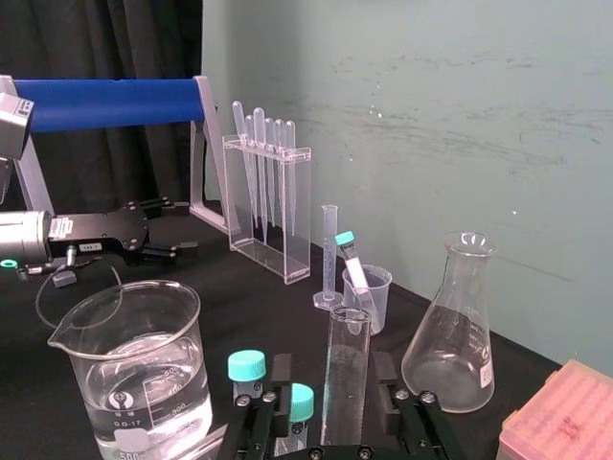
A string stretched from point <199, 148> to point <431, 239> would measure 50.7 cm.
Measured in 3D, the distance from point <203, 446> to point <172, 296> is 11.9 cm.
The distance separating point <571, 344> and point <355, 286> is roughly 45.1 cm.
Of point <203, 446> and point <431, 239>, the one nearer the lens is point <203, 446>.
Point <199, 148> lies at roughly 72.9 cm from the camera.
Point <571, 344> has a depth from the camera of 62.6 cm.
